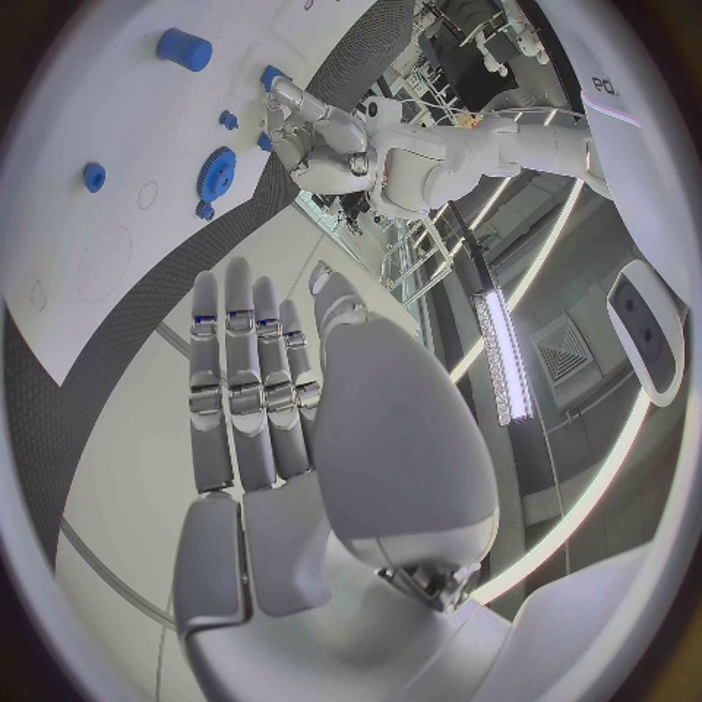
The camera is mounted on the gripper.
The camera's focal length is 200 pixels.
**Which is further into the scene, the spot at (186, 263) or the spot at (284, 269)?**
spot at (284, 269)

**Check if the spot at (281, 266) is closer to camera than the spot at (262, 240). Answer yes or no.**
No.

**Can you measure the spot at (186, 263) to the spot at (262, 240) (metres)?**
1.12

